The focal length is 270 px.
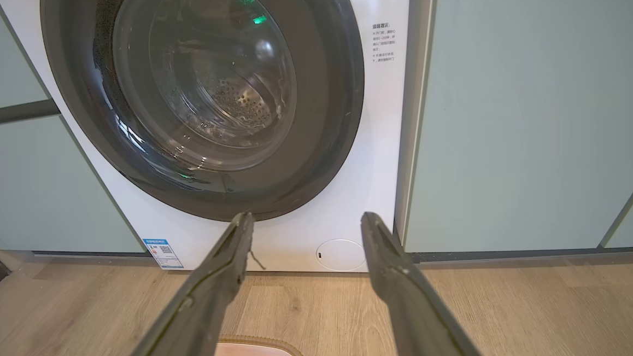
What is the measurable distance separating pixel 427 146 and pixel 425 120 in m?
0.05

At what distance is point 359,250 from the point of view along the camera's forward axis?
59.5 centimetres

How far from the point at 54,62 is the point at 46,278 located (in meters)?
0.75

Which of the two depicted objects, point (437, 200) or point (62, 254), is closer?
point (437, 200)

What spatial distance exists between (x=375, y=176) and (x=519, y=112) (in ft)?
0.81

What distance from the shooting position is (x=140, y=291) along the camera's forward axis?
2.232 ft

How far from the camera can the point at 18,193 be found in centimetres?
58.8

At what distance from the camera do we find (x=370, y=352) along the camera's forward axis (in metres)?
0.52

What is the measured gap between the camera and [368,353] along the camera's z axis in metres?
0.52

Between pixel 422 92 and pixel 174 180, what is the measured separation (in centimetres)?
45.8

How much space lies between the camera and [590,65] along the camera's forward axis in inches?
15.19

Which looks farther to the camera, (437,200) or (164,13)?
(437,200)

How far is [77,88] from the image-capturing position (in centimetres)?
39.9

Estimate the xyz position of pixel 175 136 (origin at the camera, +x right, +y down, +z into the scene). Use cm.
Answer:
(-26.2, -7.7, 48.4)

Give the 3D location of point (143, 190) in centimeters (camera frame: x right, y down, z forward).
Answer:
(-33.5, 2.3, 49.9)

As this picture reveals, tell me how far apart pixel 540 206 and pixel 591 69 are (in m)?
0.26

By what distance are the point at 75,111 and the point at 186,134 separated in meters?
0.18

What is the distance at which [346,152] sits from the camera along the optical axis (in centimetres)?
41.1

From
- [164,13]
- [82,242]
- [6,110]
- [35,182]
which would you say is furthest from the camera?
[82,242]

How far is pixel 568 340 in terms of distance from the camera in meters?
0.50

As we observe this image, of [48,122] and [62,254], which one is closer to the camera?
[48,122]

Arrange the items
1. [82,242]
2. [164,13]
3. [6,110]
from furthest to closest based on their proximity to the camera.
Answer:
[82,242]
[6,110]
[164,13]

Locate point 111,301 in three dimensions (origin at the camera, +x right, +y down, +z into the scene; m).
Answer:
(-0.537, 0.324, 0.661)
